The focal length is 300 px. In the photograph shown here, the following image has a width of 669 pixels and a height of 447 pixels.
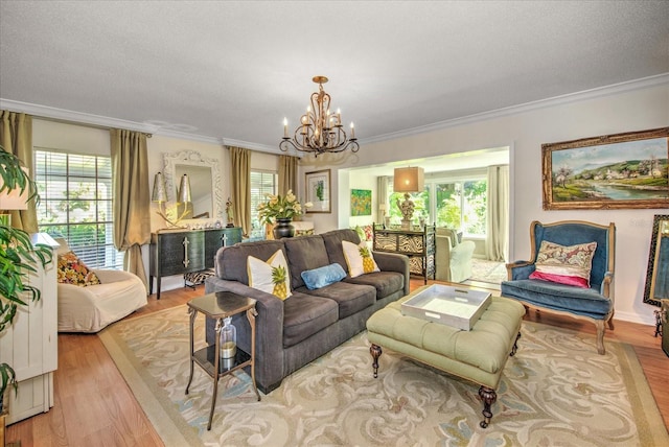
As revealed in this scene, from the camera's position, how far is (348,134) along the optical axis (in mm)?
4766

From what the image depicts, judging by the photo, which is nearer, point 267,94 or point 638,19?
point 638,19

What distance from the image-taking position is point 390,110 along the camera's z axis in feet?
12.5

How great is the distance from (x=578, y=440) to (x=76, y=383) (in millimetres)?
3266

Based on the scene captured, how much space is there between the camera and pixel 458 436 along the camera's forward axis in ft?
5.50

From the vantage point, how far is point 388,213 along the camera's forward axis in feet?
28.3

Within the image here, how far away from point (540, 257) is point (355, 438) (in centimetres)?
287

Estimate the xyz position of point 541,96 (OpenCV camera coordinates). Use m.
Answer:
(2.37, -1.45, 3.42)

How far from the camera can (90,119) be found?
387 centimetres

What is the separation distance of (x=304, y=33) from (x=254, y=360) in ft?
7.58

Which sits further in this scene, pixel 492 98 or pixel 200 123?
pixel 200 123

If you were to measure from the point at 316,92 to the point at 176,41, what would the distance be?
52.2 inches

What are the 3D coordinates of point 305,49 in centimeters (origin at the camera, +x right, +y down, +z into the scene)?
(-23, -136, 235)

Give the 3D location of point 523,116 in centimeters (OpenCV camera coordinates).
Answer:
(239, -136, 379)

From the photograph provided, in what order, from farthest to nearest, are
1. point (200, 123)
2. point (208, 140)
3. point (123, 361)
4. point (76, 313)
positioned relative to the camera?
point (208, 140), point (200, 123), point (76, 313), point (123, 361)

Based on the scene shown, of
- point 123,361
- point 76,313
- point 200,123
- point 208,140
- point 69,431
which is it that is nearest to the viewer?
point 69,431

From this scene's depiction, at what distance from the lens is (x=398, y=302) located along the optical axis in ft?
8.21

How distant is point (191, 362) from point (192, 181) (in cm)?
357

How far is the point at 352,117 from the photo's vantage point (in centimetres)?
406

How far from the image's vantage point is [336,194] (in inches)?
235

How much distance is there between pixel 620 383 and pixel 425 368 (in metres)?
1.33

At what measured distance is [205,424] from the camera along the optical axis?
178 cm
